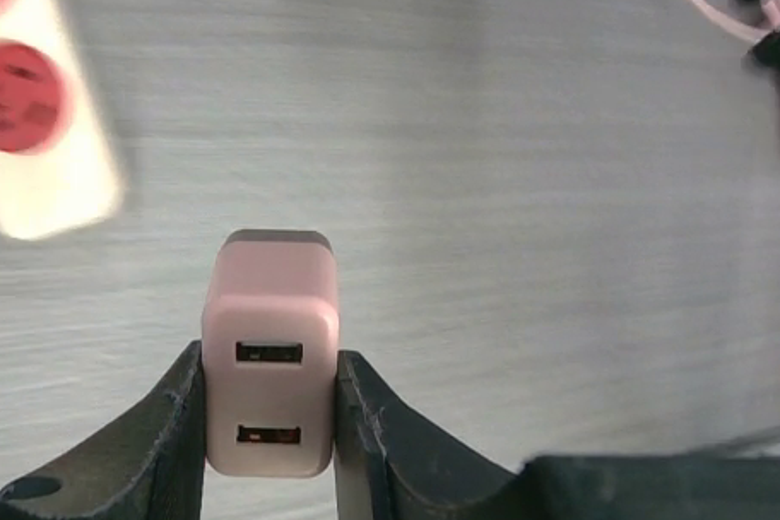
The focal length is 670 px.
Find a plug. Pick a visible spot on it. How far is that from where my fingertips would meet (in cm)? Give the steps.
Where the fingertips would meet: at (275, 358), depth ≈ 14.9 cm
Plug: at (272, 301), depth ≈ 12.7 cm
Ahead = object depth - fingertip depth = 12.7 - 14.9 = -2.2 cm
Right of the fingertips ≈ 0.0 cm
Down from the fingertips ≈ -1.3 cm
Distance = √(ahead² + right² + down²) = √((-2.2)² + 0.0² + (-1.3)²) = 2.6 cm
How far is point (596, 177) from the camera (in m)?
0.40
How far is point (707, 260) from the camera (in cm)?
46.8
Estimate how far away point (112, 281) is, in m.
0.29
